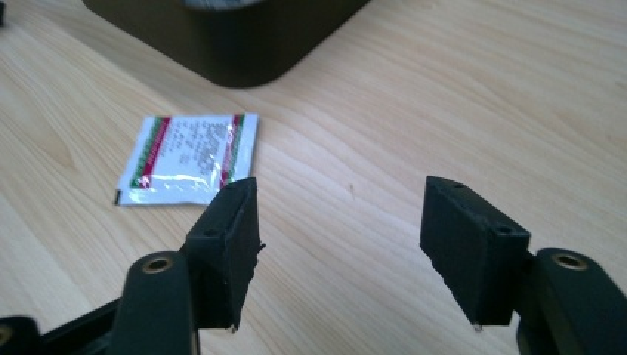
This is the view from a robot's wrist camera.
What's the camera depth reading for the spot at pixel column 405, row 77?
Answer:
Approximately 0.246 m
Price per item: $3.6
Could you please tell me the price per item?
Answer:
$3.6
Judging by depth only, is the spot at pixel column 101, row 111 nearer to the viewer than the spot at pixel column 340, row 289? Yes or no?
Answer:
No
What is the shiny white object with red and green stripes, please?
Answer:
A small packet
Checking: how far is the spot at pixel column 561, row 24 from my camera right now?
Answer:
Approximately 0.272 m
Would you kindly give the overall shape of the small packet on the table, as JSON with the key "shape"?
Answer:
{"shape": "rectangular"}
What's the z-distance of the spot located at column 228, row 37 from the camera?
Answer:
Approximately 0.205 m
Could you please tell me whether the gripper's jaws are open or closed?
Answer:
Open
